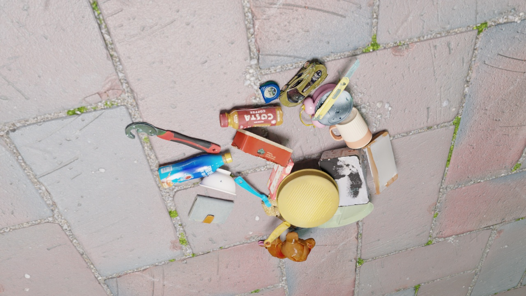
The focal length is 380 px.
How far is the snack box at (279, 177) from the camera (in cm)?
119.7
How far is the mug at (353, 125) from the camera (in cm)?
115.2
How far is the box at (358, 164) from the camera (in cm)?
120.7
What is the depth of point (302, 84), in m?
1.024
